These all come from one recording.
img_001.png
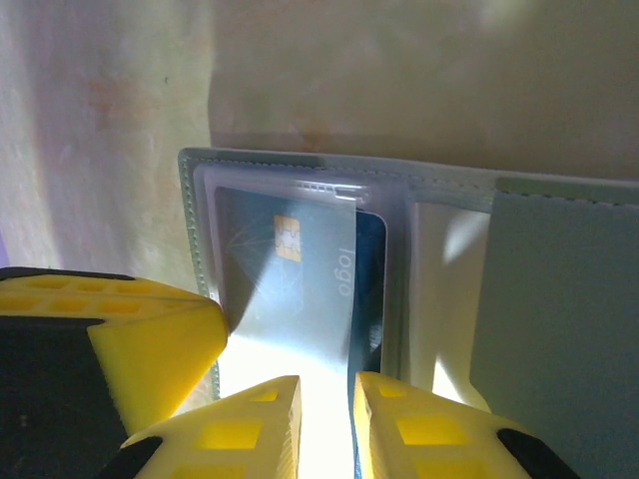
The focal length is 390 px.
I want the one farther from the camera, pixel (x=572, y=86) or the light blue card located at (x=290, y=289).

the light blue card located at (x=290, y=289)

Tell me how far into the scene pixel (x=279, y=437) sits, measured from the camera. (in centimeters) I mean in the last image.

~6.3 cm

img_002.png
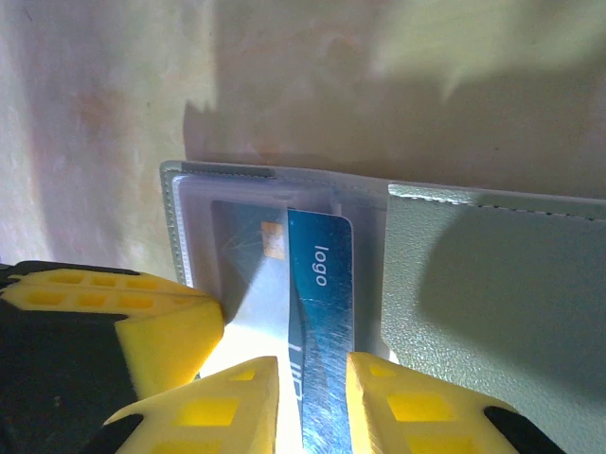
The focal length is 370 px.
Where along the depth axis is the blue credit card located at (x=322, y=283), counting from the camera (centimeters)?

~10.1 cm

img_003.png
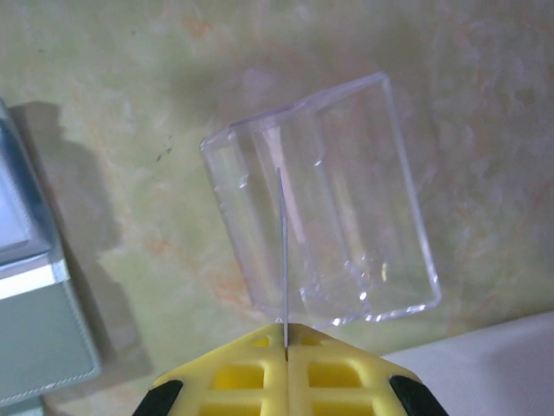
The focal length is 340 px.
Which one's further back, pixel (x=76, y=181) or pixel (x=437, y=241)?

pixel (x=437, y=241)

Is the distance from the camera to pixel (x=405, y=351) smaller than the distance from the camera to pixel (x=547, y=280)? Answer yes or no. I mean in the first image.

no

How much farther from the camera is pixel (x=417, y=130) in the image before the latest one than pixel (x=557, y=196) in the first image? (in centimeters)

2.4 cm

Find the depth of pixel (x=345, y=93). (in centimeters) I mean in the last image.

~19.5 cm

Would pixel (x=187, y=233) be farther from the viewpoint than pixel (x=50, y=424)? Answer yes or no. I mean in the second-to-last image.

yes

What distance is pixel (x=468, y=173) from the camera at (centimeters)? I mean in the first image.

~7.3 cm

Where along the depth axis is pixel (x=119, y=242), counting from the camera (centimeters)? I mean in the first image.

~20.5 cm

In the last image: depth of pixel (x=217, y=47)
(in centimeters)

~18.3 cm

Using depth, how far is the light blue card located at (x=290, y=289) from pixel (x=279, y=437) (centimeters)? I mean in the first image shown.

~4.3 cm

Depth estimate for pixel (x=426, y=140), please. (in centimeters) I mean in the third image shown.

~20.4 cm

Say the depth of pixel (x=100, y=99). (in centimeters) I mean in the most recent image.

~17.9 cm

